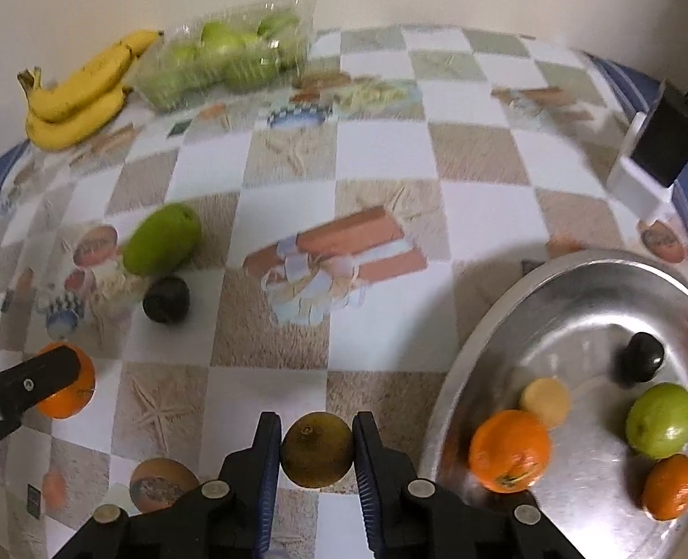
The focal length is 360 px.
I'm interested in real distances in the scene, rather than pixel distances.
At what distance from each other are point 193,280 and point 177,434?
0.095m

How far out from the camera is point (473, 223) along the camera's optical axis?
0.660 feet

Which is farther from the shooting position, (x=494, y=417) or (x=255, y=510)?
(x=494, y=417)

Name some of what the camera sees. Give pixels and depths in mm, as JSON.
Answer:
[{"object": "brownish fruit", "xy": [317, 450], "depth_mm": 99}, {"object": "metal tray", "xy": [465, 351], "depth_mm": 139}]

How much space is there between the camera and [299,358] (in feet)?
0.583

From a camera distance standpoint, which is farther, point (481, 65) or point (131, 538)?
point (481, 65)

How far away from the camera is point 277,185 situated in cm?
23.1

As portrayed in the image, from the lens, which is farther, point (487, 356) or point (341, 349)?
point (341, 349)

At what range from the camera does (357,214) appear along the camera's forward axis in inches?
8.35

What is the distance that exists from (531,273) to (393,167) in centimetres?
11.6

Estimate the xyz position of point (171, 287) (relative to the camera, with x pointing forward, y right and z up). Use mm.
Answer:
(184, -97, -2)

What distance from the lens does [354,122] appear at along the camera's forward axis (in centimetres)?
25.0

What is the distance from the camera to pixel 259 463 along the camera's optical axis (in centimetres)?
8.2

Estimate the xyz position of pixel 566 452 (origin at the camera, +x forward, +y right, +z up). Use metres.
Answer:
(0.139, 0.116, -0.081)

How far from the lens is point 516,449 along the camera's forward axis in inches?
4.60

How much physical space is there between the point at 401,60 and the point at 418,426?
12.18 inches

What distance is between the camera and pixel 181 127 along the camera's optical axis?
0.284 m

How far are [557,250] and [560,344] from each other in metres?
0.060
